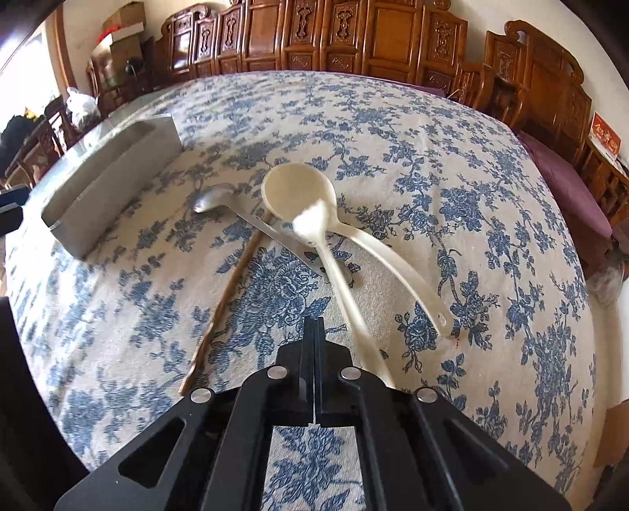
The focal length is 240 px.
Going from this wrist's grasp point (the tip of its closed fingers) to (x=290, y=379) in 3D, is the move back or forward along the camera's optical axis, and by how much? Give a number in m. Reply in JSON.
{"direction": "back", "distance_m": 0.054}

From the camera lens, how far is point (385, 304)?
0.147m

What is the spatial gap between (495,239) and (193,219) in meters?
0.275

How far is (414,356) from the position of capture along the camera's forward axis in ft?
0.414

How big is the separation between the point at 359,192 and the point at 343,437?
0.188 meters

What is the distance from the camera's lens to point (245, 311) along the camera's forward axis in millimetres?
144

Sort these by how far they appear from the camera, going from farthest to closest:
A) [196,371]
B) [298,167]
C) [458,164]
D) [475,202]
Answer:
1. [458,164]
2. [475,202]
3. [298,167]
4. [196,371]

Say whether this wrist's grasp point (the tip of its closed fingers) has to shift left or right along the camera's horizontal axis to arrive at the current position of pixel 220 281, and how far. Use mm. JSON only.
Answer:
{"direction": "left", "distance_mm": 64}

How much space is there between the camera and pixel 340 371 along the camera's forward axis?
0.078 meters

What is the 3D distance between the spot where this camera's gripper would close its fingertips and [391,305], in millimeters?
52

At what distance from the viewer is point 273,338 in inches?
5.36

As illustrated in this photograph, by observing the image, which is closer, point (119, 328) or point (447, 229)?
point (119, 328)

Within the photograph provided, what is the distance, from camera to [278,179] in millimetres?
175

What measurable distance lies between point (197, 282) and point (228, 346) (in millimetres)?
54

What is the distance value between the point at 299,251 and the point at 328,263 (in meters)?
0.026

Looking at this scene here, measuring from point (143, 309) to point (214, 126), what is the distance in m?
0.294

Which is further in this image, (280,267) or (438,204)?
(438,204)

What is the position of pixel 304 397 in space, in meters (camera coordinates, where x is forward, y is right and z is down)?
(0.069, -0.003, 0.042)

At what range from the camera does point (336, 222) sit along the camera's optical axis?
16.9 centimetres

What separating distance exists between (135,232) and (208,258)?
10.1cm

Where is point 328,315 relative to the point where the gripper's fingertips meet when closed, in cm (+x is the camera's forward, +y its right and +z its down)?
(1.4, 0.8, -0.6)

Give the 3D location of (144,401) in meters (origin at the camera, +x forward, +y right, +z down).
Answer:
(0.108, -0.108, 0.087)

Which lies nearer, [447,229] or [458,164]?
[447,229]

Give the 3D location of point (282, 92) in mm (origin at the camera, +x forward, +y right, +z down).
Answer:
(387, -60, -340)

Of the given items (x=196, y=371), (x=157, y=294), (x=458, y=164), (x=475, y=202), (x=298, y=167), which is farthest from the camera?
(x=458, y=164)

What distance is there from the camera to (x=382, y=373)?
12.0 centimetres

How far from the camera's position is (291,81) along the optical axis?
44.6 centimetres
